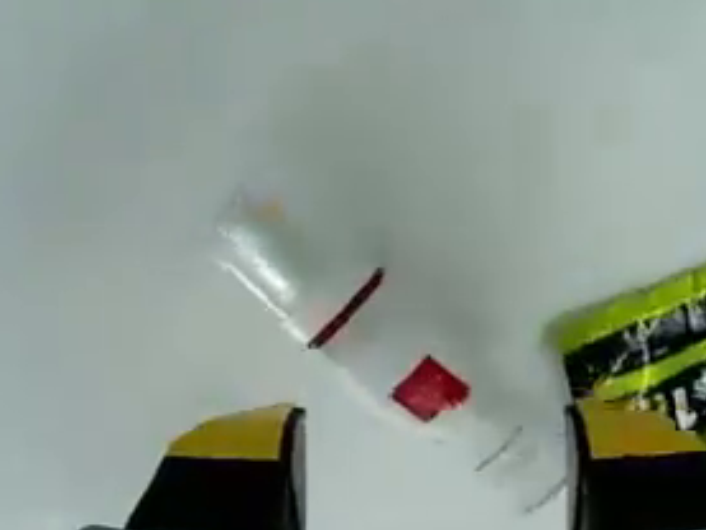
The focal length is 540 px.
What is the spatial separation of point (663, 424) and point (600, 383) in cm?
7.0

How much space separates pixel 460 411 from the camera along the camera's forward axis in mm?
163

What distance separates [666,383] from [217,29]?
0.610 feet

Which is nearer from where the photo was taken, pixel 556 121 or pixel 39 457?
pixel 556 121

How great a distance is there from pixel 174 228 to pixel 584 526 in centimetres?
13.5

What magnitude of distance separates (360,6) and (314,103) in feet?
0.110

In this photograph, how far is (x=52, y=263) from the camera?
16.4cm

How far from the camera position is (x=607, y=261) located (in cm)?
15.6

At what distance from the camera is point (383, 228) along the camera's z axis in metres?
0.158

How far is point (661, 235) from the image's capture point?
155 mm

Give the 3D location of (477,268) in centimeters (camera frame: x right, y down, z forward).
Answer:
(3.7, 0.1, 15.8)

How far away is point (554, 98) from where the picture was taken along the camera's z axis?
0.497 feet

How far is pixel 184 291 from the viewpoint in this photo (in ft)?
0.533

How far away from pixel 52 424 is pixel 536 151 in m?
0.193

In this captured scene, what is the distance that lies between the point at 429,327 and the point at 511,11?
10.1cm

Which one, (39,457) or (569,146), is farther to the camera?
(39,457)

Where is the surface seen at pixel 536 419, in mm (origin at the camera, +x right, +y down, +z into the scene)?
(57, 51, 162)

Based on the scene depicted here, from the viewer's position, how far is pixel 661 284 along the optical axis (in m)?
0.156

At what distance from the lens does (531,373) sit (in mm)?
160

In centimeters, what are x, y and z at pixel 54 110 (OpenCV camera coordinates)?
(-10.3, -4.7, 15.8)
